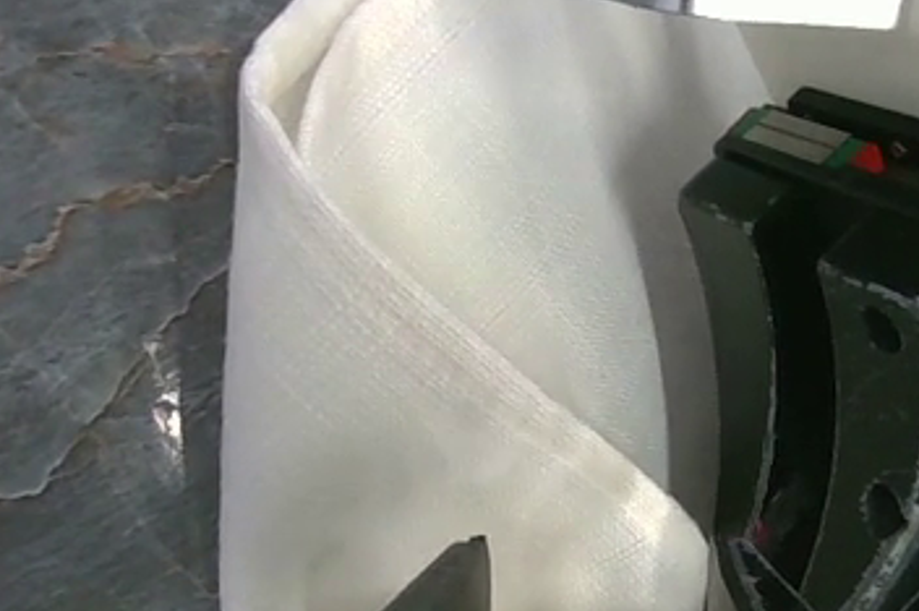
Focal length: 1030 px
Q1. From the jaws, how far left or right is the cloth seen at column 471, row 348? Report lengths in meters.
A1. 0.020 left

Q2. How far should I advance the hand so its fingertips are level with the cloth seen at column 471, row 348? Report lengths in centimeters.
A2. 3.1

